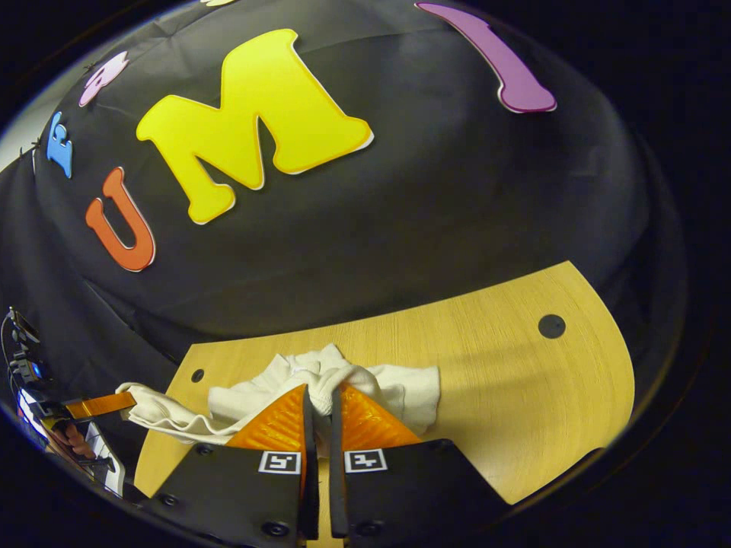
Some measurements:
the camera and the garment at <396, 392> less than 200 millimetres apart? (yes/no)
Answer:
No
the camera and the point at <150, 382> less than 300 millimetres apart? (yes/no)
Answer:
No
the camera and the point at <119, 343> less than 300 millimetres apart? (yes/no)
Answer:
No
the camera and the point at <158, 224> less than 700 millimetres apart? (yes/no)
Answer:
Yes
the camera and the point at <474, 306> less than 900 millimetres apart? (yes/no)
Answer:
Yes
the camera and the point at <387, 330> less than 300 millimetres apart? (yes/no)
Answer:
No
